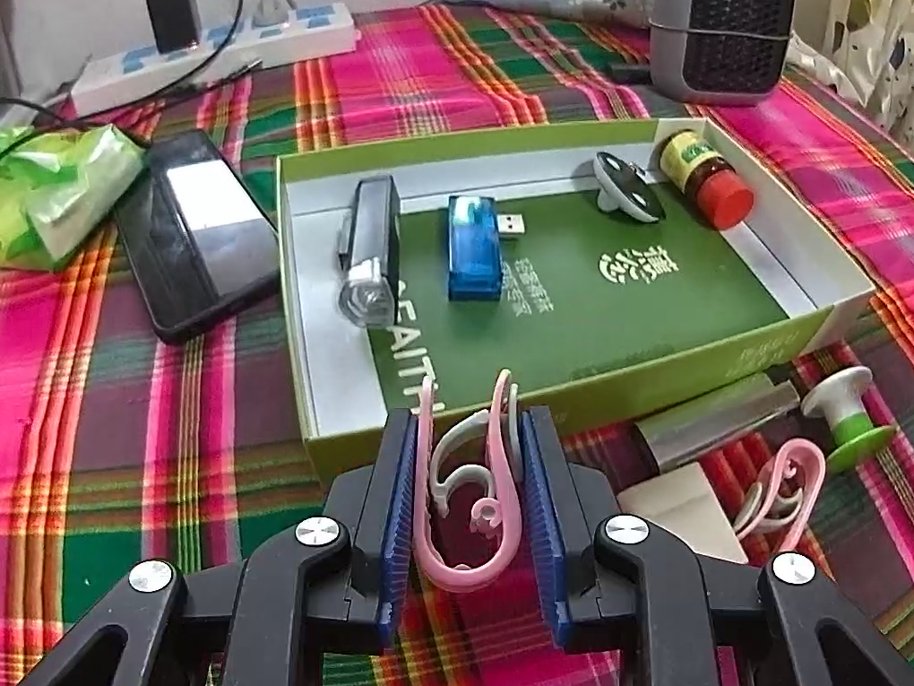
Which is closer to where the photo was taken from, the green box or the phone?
The green box.

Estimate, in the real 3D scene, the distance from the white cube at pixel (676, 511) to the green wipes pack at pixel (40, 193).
~31.6 cm.

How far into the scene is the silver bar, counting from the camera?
~18.5 cm.

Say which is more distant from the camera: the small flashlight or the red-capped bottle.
The red-capped bottle.

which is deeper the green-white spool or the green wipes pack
The green wipes pack.

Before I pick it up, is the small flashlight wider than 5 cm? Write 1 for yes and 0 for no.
0

